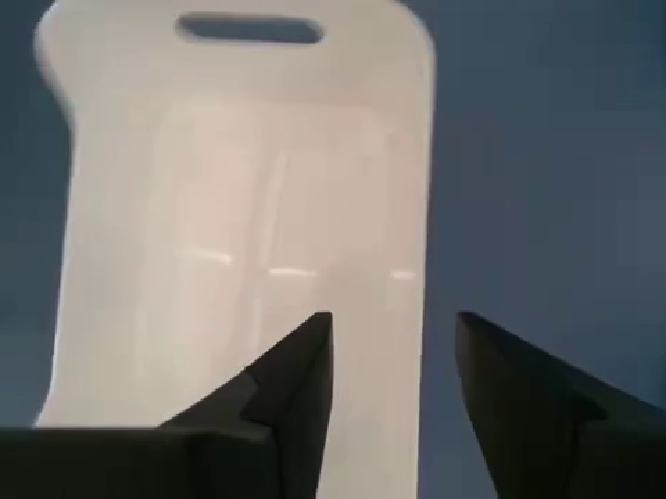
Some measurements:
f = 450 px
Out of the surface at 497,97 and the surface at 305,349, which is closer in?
surface at 305,349
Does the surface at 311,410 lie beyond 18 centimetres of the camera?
no
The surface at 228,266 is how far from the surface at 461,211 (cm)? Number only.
12.2
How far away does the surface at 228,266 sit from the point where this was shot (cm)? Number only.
22.8
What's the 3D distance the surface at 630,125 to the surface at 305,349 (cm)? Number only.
23.5
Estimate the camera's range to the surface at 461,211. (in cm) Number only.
22.8
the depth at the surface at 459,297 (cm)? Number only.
22.3
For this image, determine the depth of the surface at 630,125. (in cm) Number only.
22.9
